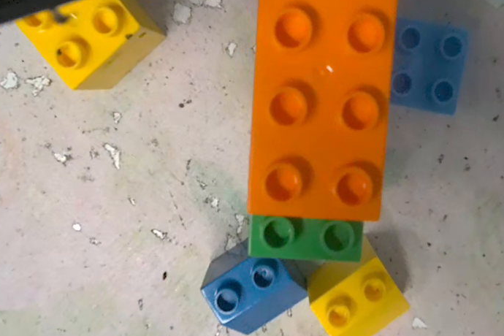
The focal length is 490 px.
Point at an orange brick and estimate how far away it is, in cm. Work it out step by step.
Pixel: (321, 67)
Opposite edges: (254, 64), (391, 75)
Apparent span = √((391 − 254)² + (75 − 64)²) = 137 px
Actual span ≈ 3.1 cm
Depth = focal length × actual span / apparent span = 490 × 3.1 / 137 = 11.1 cm
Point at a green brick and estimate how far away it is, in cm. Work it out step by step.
Pixel: (305, 237)
Opposite edges: (250, 235), (361, 244)
Apparent span = √((361 − 250)² + (244 − 235)²) = 111 px
Actual span ≈ 3.0 cm
Depth = focal length × actual span / apparent span = 490 × 3.0 / 111 = 13.2 cm
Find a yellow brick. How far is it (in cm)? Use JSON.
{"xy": [93, 34], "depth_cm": 16.5}
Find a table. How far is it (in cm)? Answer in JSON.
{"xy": [6, 166], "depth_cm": 21.0}
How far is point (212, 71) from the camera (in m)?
0.209
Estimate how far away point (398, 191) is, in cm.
21.5
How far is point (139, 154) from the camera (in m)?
0.211
